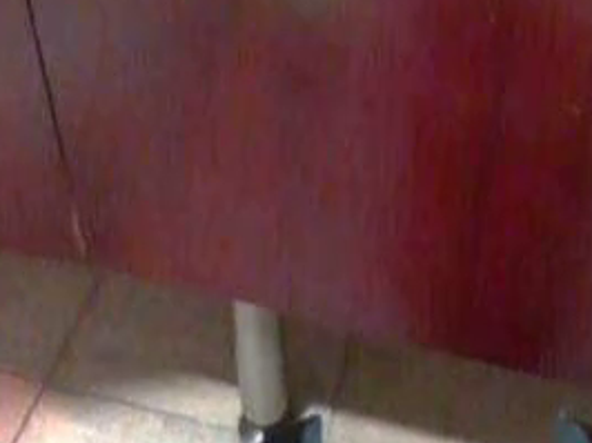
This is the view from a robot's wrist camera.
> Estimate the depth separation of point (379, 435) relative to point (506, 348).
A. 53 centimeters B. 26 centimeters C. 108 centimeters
B
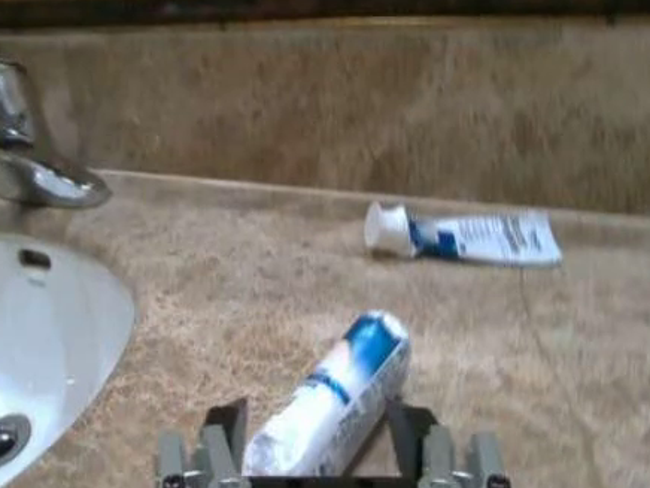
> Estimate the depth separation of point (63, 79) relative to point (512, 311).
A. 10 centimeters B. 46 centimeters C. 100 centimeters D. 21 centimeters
D
